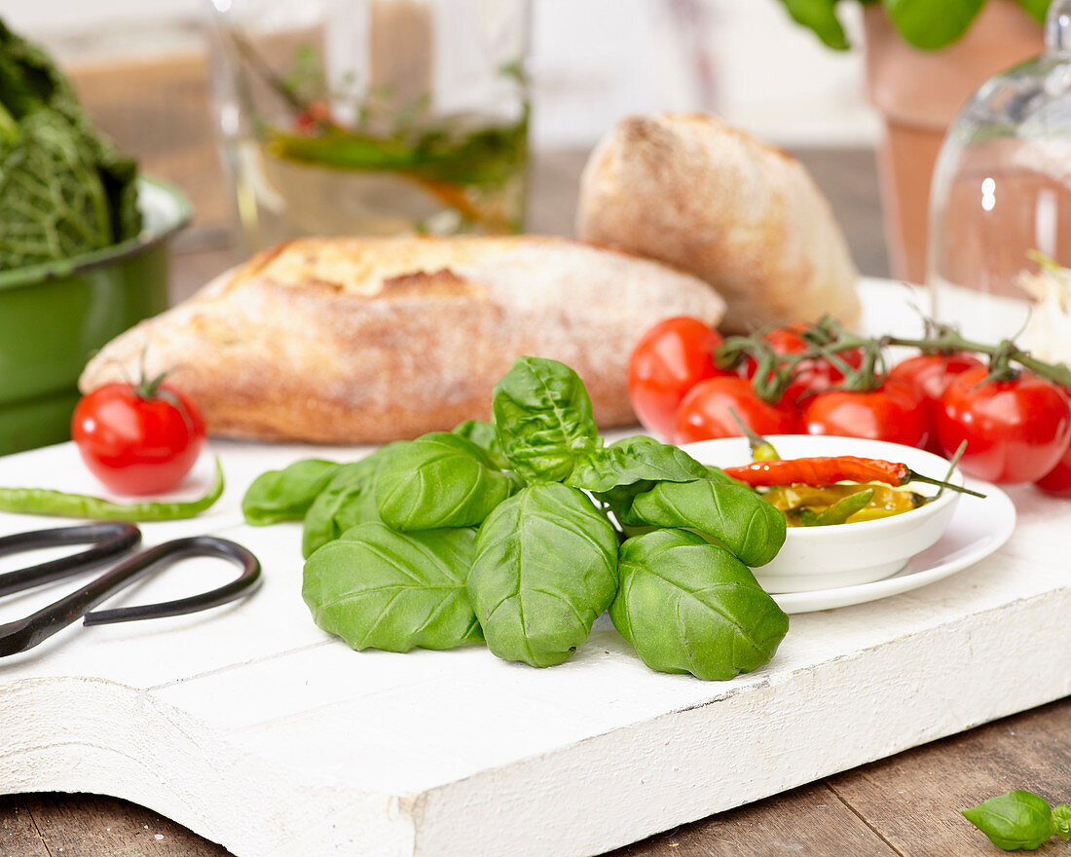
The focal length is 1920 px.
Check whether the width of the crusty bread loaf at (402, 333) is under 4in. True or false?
True.
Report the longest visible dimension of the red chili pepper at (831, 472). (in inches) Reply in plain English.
Maybe 2.9in.
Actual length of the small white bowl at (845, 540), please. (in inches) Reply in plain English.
I'd guess 3.0in.
